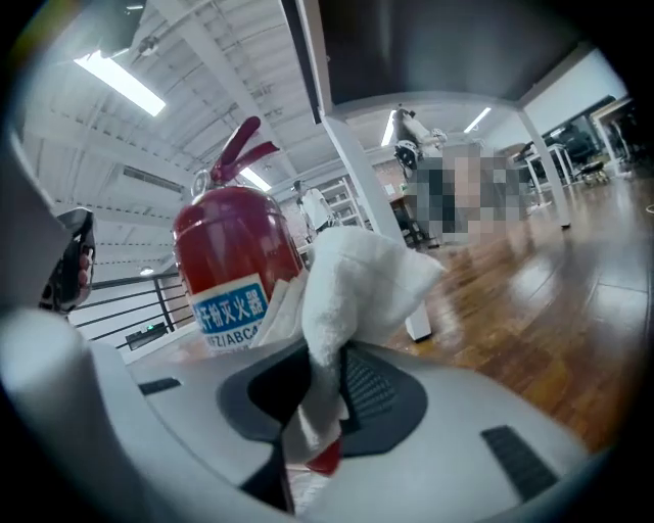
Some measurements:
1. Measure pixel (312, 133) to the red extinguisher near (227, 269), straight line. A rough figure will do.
4105 millimetres
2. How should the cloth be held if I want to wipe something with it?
Pinch it firmly by a bunched part and let the loose end do the wiping.
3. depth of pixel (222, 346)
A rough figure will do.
103 millimetres
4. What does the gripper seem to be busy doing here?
Wiping a fire extinguisher with a white cloth
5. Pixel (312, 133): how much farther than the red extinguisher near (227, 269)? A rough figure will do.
2858 millimetres
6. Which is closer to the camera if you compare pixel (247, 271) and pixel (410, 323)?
pixel (247, 271)
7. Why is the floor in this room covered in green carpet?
The floor isn't green carpet; it's shiny brown wood or wood-look flooring.
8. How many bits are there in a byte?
Eight bits
